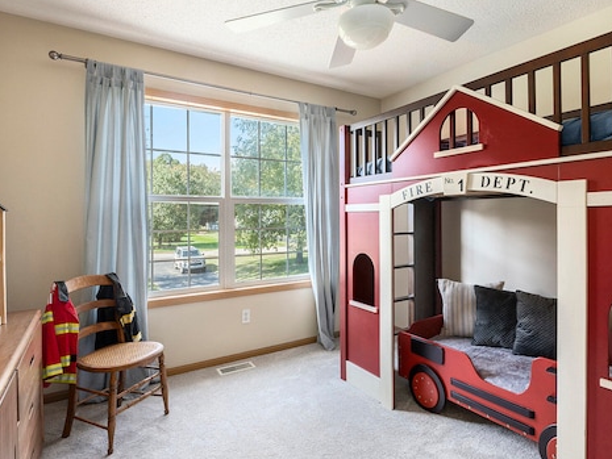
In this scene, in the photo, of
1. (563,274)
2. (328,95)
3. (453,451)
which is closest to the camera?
(563,274)

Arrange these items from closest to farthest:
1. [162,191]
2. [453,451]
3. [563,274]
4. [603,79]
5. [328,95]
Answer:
[563,274], [453,451], [603,79], [162,191], [328,95]

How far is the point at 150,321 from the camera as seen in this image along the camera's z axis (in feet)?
9.83

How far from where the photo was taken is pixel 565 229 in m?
1.57

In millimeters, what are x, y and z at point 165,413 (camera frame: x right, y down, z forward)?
(-921, 1210, 2473)

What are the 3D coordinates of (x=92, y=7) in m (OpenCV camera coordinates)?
(-1.38, -1.45, 2.36)

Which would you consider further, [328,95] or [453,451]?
[328,95]

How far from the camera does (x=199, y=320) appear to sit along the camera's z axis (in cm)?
317

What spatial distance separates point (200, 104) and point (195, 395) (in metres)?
2.32

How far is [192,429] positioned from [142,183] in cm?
175

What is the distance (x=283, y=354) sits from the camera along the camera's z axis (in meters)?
3.46

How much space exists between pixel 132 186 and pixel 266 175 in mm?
1235

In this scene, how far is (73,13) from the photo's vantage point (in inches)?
96.0

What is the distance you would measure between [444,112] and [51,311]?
2.53 m

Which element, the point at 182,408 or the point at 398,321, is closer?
the point at 182,408

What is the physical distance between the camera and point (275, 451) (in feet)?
6.77

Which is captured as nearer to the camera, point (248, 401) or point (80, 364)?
point (80, 364)

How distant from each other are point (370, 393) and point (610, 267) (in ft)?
5.80

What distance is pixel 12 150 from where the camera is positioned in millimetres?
2502

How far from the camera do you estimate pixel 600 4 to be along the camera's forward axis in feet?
7.28

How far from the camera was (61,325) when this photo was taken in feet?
6.95

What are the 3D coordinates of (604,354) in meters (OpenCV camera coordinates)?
(1.25, 0.52, 1.47)

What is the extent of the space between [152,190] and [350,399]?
7.38 feet
